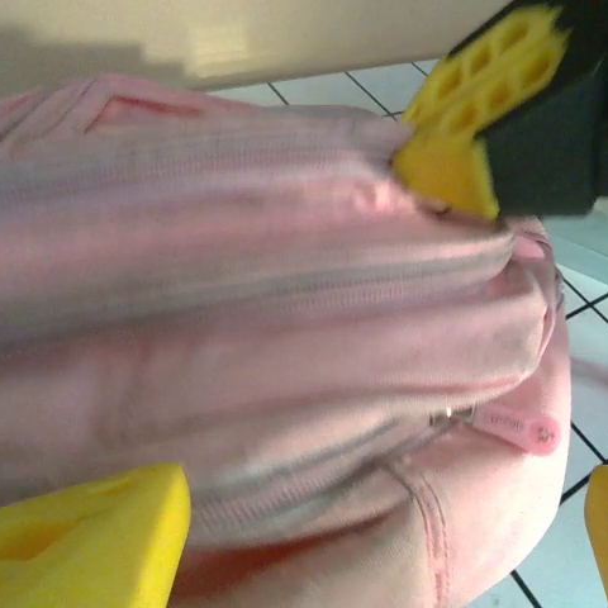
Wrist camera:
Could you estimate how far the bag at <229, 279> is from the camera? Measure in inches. 6 inches
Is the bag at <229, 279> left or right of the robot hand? left
